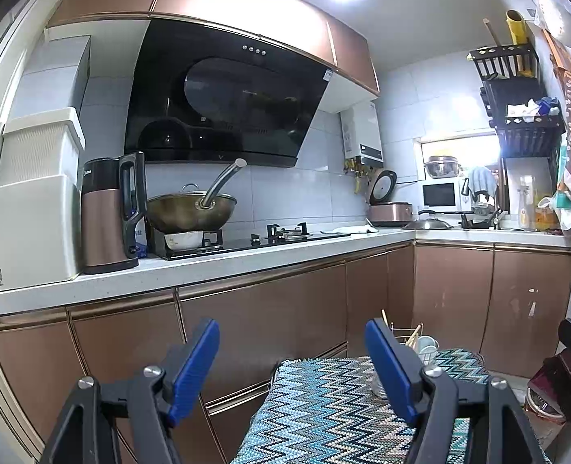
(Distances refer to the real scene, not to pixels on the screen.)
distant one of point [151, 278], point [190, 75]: Point [190, 75]
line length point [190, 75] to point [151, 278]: 719 mm
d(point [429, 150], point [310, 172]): 1018 mm
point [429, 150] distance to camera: 1664 mm
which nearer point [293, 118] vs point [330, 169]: Point [293, 118]
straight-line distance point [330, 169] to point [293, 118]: 583 mm
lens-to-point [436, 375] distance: 68 mm
